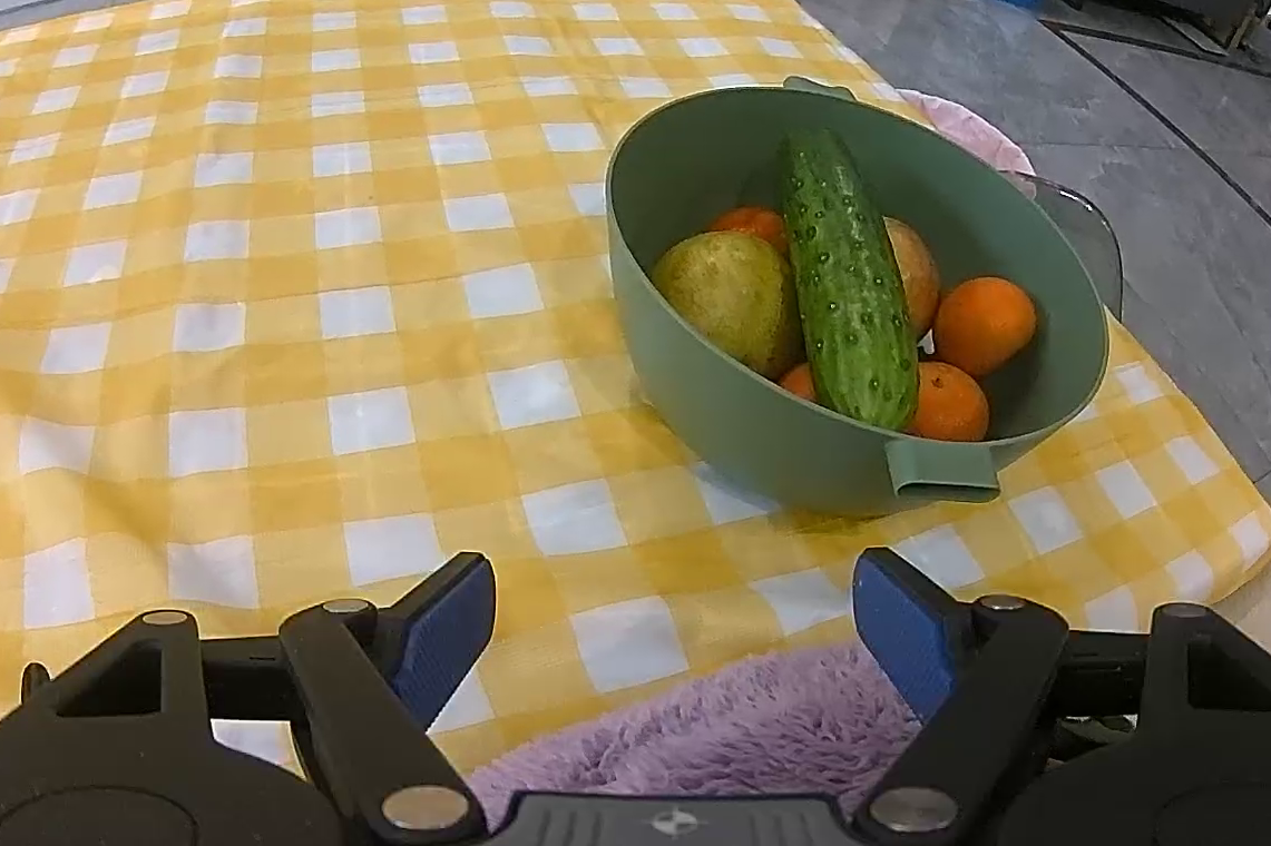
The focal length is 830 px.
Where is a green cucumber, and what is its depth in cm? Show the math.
Pixel: (846, 272)
Edges: (796, 290), (897, 270)
Size in pixels = √((897 − 796)² + (290 − 270)²) = 103 px
True size ≈ 3.4 cm
Depth = focal length × true size / size in pixels = 830 × 3.4 / 103 = 27.4 cm
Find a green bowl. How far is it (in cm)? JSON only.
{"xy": [703, 156], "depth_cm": 33.2}
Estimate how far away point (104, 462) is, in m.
0.241
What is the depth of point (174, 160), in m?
0.353
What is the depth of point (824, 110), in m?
0.347
